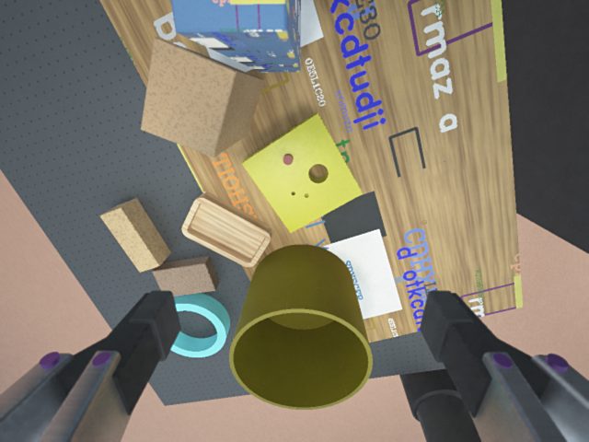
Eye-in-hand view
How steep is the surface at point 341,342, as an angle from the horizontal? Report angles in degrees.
Approximately 90 degrees.

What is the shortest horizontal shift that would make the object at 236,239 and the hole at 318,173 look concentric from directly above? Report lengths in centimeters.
Approximately 13 centimeters.

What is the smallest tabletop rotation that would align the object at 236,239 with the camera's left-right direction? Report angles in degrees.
Approximately 31 degrees.

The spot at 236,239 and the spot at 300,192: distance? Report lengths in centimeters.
Approximately 10 centimeters.

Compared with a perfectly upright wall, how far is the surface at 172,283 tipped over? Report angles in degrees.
Approximately 90 degrees.

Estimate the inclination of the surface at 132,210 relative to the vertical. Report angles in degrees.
Approximately 0 degrees.

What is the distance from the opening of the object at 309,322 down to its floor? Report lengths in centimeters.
Approximately 11 centimeters.

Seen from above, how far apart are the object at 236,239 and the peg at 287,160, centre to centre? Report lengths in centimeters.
Approximately 12 centimeters.

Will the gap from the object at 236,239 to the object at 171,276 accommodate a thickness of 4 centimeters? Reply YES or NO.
NO.

